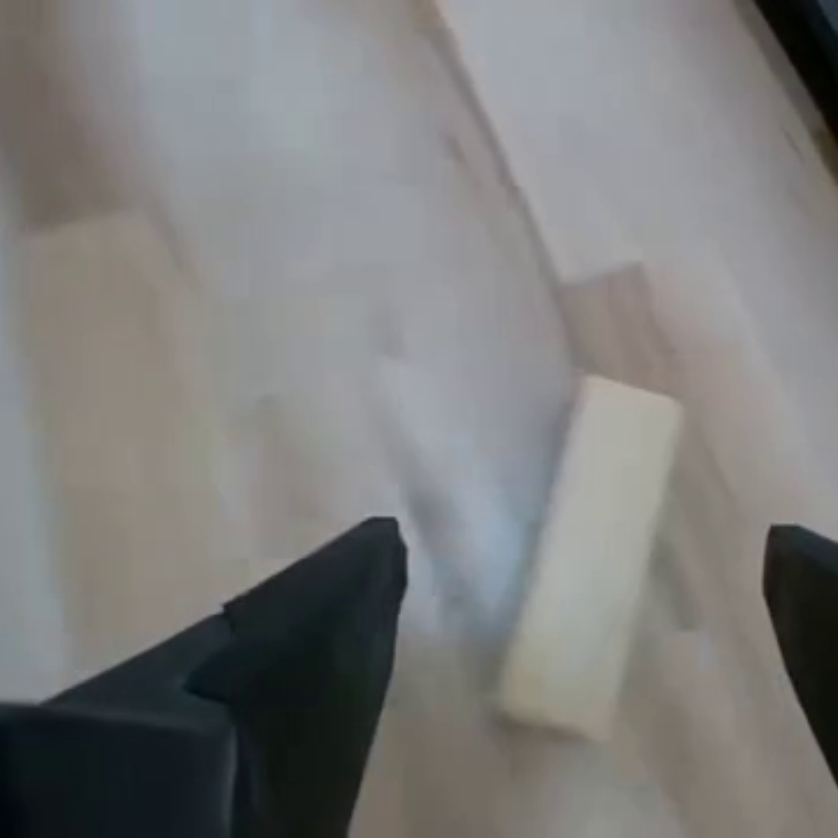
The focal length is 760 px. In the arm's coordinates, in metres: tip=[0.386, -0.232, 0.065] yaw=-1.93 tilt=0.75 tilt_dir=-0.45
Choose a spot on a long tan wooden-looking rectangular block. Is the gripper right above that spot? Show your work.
Long tan wooden-looking rectangular block: pixel (573, 631)
Spot straight below the gripper: (550, 610)
Offset right in the image ≈ 0.005 m
Offset up in the image ≈ -0.005 m
Image right, in the arm's axes = (cos(yaw), sin(yaw)) = (cos(-1.93), sin(-1.93)) = (-0.352, -0.936)
Image up, in the arm's axes = (-sin(yaw), cos(yaw)) = (0.936, -0.352)
Move = offset right × image right + offset up × image up = 0.005 × (-0.352, -0.936) + (-0.005) × (0.936, -0.352) = (-0.006, -0.003) m
Target = tip + move = (0.386, -0.232) + (-0.006, -0.003) = (0.380, -0.235) m
Distance to move = √((-0.006)² + (-0.003)²) = 0.007 m
Lined up (within 0.02 m)? 0.007 < 0.02, so yes
